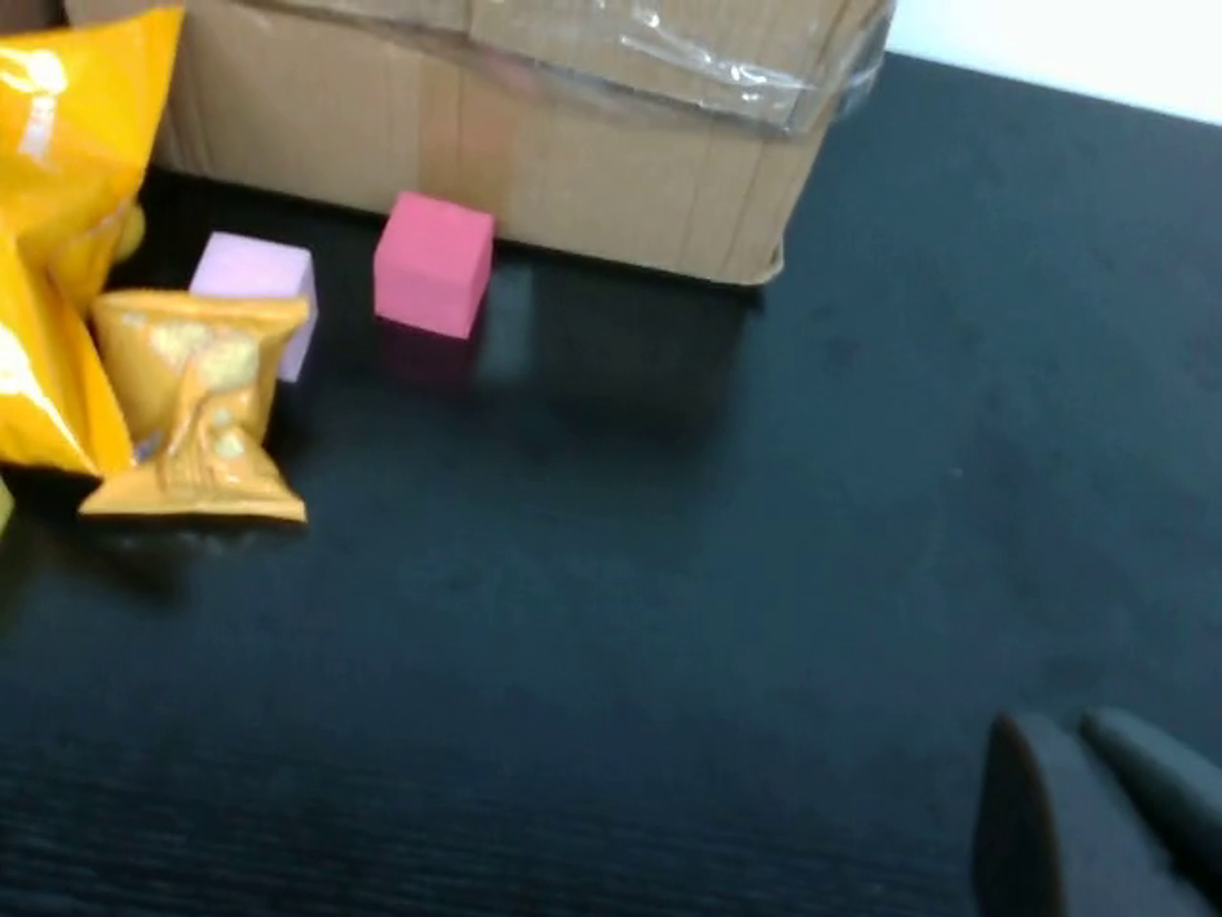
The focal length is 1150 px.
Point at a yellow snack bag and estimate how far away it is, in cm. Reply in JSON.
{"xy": [193, 362], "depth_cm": 37.9}
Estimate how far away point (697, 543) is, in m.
0.43
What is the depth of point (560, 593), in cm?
40.7
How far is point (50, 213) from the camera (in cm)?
36.7
